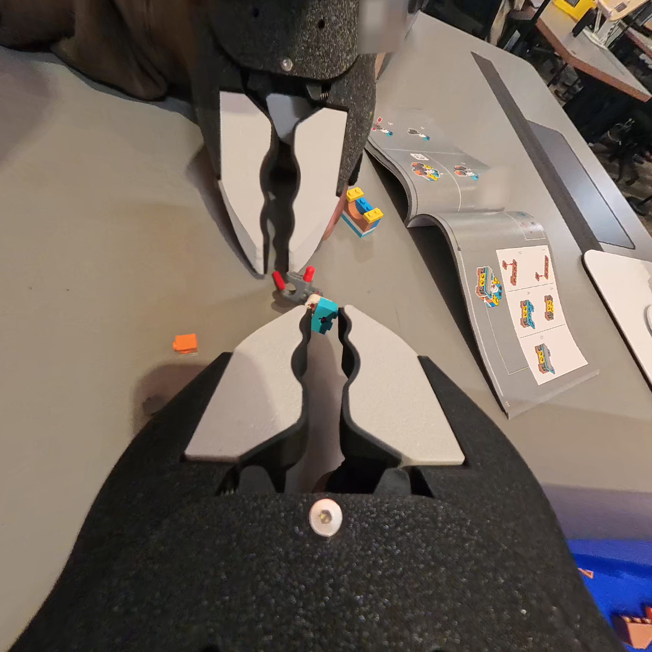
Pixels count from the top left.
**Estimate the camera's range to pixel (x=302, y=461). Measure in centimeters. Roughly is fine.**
15 centimeters

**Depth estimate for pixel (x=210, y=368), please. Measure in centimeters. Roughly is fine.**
9 centimeters

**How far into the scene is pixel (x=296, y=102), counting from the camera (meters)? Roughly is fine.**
0.15 meters

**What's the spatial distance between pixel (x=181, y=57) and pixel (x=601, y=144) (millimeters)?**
4656 millimeters

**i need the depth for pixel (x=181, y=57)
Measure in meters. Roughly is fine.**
0.20 meters

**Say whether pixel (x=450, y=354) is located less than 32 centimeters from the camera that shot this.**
yes

